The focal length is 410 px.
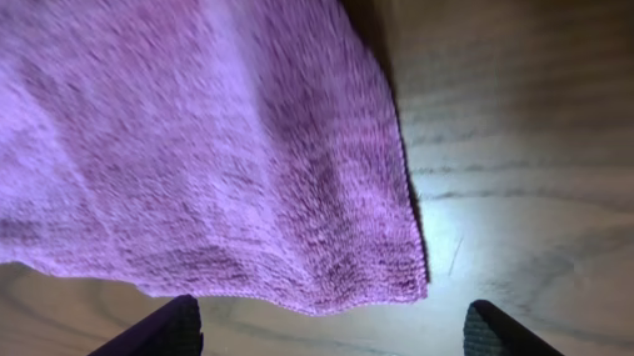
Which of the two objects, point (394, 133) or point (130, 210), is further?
point (130, 210)

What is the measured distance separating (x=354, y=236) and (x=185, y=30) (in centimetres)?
9.6

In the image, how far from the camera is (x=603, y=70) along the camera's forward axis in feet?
0.34

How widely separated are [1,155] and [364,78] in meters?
0.21

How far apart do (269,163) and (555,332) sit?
11.8 centimetres

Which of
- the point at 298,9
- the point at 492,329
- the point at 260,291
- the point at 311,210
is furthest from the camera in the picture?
the point at 260,291

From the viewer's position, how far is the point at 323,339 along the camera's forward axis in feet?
0.62

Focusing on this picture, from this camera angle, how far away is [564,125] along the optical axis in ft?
0.37

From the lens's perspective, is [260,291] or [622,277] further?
[260,291]

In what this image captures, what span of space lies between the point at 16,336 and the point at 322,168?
322 mm

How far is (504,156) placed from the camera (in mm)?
123

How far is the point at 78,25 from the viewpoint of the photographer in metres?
0.15

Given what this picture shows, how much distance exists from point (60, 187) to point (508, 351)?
0.22m

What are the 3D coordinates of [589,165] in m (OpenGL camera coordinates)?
(0.079, 0.004, -0.114)

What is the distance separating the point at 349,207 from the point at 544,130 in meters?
0.07

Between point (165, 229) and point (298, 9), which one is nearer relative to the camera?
point (298, 9)

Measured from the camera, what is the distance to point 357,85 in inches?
4.79

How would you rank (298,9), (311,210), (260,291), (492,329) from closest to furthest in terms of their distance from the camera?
(492,329)
(298,9)
(311,210)
(260,291)

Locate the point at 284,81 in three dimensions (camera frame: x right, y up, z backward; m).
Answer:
(-0.010, 0.029, -0.121)

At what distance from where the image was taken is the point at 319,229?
140 millimetres

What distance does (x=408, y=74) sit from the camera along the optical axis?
123 mm

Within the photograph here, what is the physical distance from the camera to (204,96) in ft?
0.50

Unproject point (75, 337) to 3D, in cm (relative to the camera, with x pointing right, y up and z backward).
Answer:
(-16.6, -11.0, -28.1)
